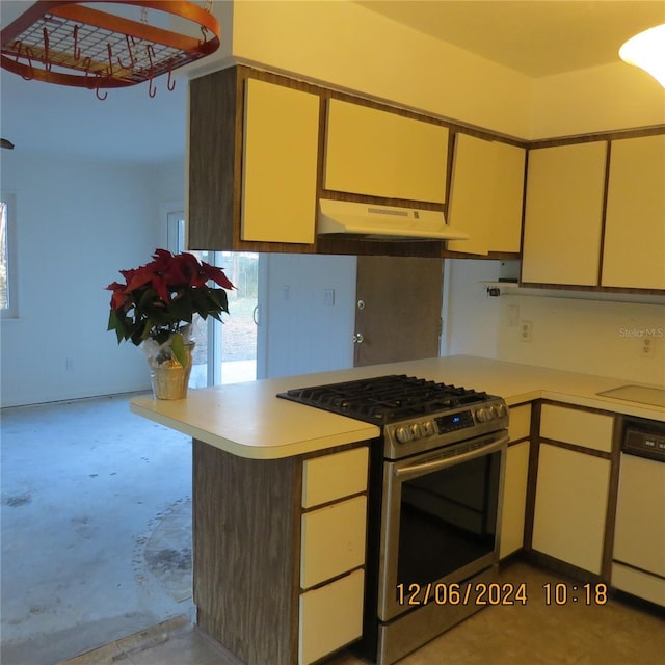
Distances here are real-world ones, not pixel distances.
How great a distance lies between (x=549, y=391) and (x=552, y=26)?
59.8 inches

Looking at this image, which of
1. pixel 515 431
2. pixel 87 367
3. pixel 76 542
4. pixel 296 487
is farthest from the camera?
pixel 87 367

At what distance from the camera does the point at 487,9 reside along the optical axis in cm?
238

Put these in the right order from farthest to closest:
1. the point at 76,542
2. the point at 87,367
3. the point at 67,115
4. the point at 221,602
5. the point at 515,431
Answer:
the point at 87,367 > the point at 67,115 > the point at 76,542 > the point at 515,431 > the point at 221,602

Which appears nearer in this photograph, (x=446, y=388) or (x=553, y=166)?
(x=446, y=388)

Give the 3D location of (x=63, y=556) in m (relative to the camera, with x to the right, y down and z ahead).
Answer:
(-1.33, 1.11, 3.09)

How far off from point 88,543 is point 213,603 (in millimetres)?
1232

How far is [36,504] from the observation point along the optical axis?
3717 mm

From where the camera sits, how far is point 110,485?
404cm

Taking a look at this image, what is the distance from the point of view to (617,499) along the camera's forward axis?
102 inches

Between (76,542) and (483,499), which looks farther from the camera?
(76,542)

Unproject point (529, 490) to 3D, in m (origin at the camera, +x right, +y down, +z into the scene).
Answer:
(0.91, 0.73, 2.86)

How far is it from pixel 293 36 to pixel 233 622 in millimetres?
2086

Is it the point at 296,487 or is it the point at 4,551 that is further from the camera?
the point at 4,551

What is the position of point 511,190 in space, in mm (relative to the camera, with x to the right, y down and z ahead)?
(916, -725, 3182)

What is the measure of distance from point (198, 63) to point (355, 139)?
0.66m

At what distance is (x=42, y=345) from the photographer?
6.19 metres

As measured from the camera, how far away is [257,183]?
219cm

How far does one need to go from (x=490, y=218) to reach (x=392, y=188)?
0.70m

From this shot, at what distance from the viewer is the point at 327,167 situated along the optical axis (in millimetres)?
2393

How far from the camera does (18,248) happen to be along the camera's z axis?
19.5ft

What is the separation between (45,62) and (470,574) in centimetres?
227

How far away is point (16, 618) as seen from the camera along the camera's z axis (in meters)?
2.55
